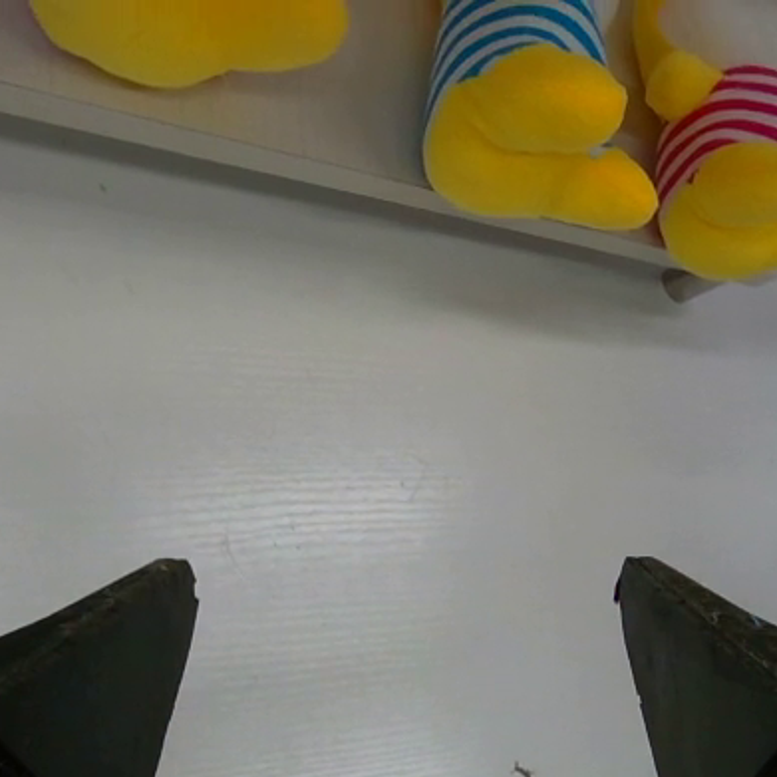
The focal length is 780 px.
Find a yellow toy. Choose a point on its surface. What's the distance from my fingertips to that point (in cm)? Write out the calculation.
Where the fingertips would meet: at (406, 572), depth: about 14.9 cm
Yellow toy: at (167, 44), depth: about 24.2 cm
Forward = object depth - fingertip depth = 24.2 - 14.9 = 9.3 cm
Right of the fingertips: about -7.9 cm
Down from the fingertips: about -15.5 cm
Total distance = sqrt(forward^2 + right^2 + down^2) = sqrt(9.3^2 + (-7.9)^2 + (-15.5)^2) = 19.7 cm
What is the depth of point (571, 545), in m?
0.424
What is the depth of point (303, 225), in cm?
36.8
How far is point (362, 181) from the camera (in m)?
0.320
